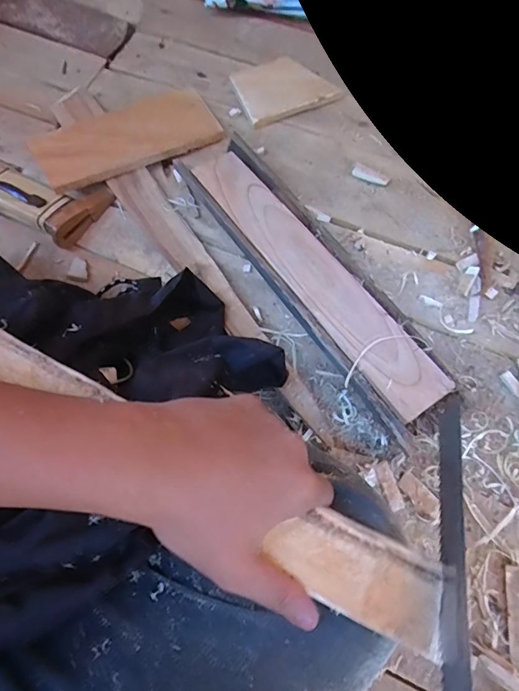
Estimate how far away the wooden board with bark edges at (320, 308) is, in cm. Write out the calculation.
Endpoints: (181, 157), (436, 428)
Real size ≈ 40.8 cm
Size in the image = sqrt((436 - 181)^2 + (428 - 157)^2) = 372 px
Focal length ≈ 440 px
Depth = focal length * real size / size in the image = 440 * 40.8 / 372 = 48.3 cm
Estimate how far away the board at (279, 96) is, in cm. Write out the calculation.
Endpoints: (247, 117), (336, 86)
Real size ≈ 13.5 cm
Size in the image = sqrt((336 - 247)^2 + (117 - 86)^2) = 94 px
Depth = focal length * real size / size in the image = 440 * 13.5 / 94 = 63.2 cm
